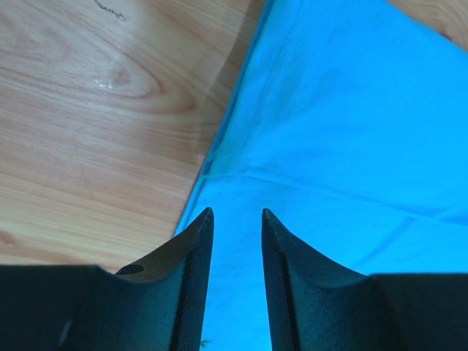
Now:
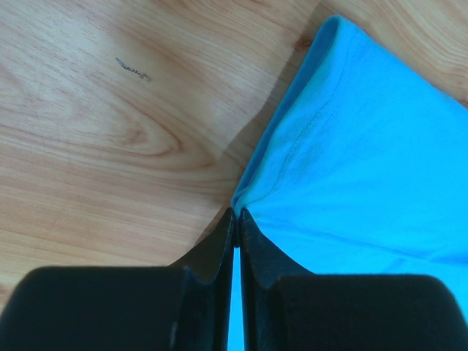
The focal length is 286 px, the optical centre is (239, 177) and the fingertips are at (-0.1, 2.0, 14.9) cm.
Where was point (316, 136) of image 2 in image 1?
[289, 65]
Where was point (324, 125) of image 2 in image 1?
[294, 52]
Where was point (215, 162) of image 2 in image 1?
[197, 105]
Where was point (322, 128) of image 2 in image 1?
[293, 55]
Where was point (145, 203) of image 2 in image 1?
[135, 149]
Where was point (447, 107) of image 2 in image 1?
[423, 37]
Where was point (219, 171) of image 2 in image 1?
[202, 114]
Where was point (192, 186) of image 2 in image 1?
[177, 130]
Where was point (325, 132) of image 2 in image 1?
[296, 61]
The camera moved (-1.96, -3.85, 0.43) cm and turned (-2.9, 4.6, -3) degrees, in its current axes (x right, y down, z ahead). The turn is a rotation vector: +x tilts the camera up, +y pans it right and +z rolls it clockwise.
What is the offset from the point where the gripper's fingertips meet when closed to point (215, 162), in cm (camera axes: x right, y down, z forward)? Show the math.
In image 1: (197, 105)
Lens distortion: small
With the camera's turn undone = (197, 105) rotated by (2.9, -4.6, 3) degrees = (177, 85)
Disparity in y = 85 - 162 = -77 px
Pixels from centre = 85 - 177 = -92 px
Depth = (focal length · move down - pixels from centre · move ahead) / disparity = (286 · (-3.85) - (-92) · 0.43) / (-77) = (-1101.1 - (-39.56)) / (-77) = -1061.54 / (-77) = 13.8 cm
Right of the camera = (x - centre x) · depth / focal length = (215 - 239) · 13.8 / 286 = -1.2 cm
Down from the camera = (y - centre y) · depth / focal length = (162 - 177) · 13.8 / 286 = -0.7 cm
Offset = (right, down, depth) - fingertips = (-1.2, -0.7, 13.8) - (-0.1, 2.0, 14.9) = (-1.1, -2.7, -1.1) cm
Between the fingers? no
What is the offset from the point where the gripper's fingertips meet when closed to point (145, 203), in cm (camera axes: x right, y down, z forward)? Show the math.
In image 1: (135, 149)
Lens distortion: small
With the camera's turn undone = (135, 149) rotated by (2.9, -4.6, 3) degrees = (109, 127)
Disparity in y = 127 - 203 = -76 px
Pixels from centre = 127 - 177 = -50 px
Depth = (focal length · move down - pixels from centre · move ahead) / disparity = (286 · (-3.85) - (-50) · 0.43) / (-76) = (-1101.1 - (-21.5)) / (-76) = -1079.6 / (-76) = 14.2 cm
Right of the camera = (x - centre x) · depth / focal length = (145 - 239) · 14.2 / 286 = -4.7 cm
Down from the camera = (y - centre y) · depth / focal length = (203 - 177) · 14.2 / 286 = 1.3 cm
Offset = (right, down, depth) - fingertips = (-4.7, 1.3, 14.2) - (-0.1, 2.0, 14.9) = (-4.6, -0.7, -0.7) cm
Between the fingers? maybe
